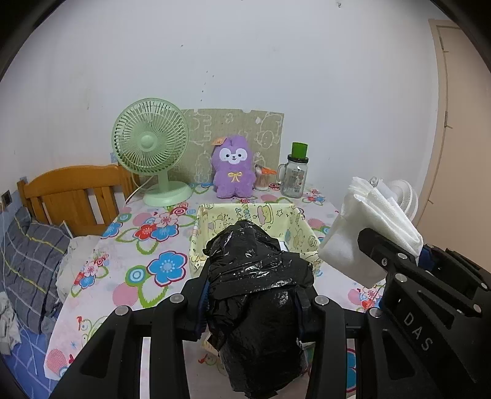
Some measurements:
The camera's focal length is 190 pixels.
If x were measured rightward from the left edge, which of the green desk fan and the image centre would have the higher x, the object or the centre?
=> The centre.
If this camera image were flipped horizontally once, which side of the purple plush toy would the green desk fan be on: left or right?
=> Right.
Towing the purple plush toy and the green desk fan away from the lens together, is the purple plush toy the trailing one?
=> No.
